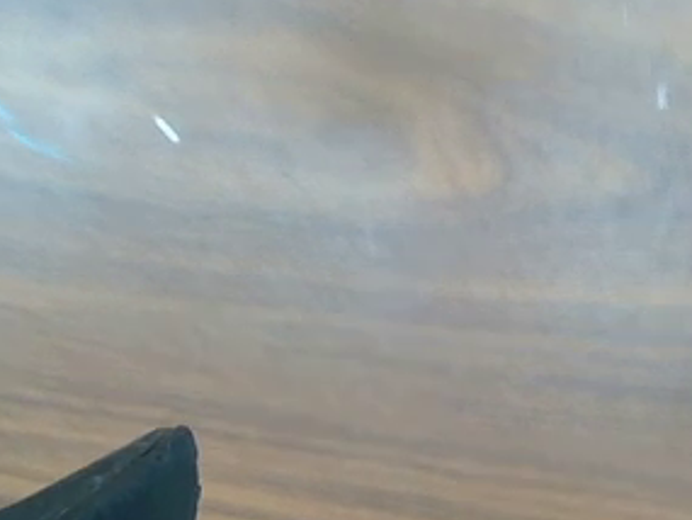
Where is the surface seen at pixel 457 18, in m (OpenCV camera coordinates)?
(0.037, -0.078, 0.312)

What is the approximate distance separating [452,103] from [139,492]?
0.219m

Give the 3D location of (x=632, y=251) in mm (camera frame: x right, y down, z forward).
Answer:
(101, -3, 330)

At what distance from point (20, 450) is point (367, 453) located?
13.1 centimetres

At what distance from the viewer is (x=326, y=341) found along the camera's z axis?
13.79 inches

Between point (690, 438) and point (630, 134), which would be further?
point (690, 438)

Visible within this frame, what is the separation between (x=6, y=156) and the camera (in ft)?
1.115

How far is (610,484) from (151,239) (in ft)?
0.636

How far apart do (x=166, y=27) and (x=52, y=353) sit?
12.5 cm

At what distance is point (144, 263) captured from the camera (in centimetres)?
34.7

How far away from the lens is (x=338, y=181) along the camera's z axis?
332 mm

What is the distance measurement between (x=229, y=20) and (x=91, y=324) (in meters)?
0.119

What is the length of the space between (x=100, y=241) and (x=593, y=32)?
0.597 feet

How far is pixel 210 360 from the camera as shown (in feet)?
1.170

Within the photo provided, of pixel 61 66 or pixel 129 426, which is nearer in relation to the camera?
pixel 61 66

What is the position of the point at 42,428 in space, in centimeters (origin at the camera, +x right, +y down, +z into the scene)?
(-11.2, 6.4, 37.0)

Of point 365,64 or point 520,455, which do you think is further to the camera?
point 520,455

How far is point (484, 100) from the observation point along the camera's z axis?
319 mm

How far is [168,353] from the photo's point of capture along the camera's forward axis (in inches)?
14.05

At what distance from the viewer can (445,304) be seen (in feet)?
1.121

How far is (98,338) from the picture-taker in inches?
14.08
